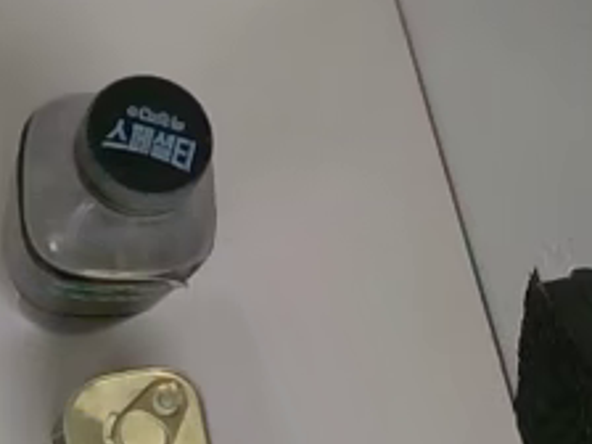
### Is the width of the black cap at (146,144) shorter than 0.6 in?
No.

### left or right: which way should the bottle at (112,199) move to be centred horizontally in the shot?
Right.

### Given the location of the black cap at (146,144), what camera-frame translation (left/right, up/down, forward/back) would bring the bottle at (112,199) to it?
0.4 in right, 0.6 in up, 0.1 in back.

